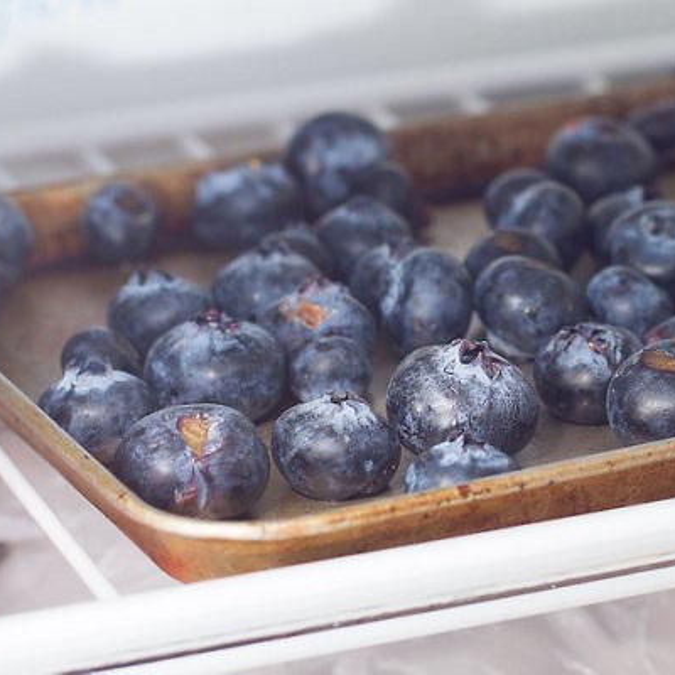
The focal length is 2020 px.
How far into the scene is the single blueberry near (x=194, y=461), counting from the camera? Approx. 22 centimeters
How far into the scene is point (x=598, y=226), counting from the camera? Approx. 29 centimeters
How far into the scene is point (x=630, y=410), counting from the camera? Approx. 23 centimeters
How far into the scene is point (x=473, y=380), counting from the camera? Approx. 23 centimeters
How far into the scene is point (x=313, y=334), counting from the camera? Approx. 25 centimeters
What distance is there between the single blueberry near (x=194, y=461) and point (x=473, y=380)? Approx. 3 centimeters
